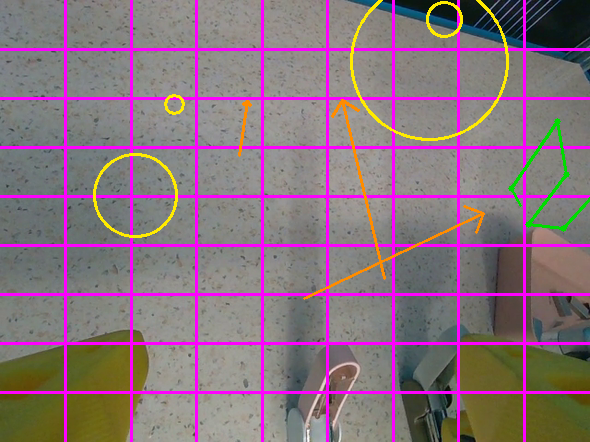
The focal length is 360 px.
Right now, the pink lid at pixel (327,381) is 13 centimetres from the gripper tips.
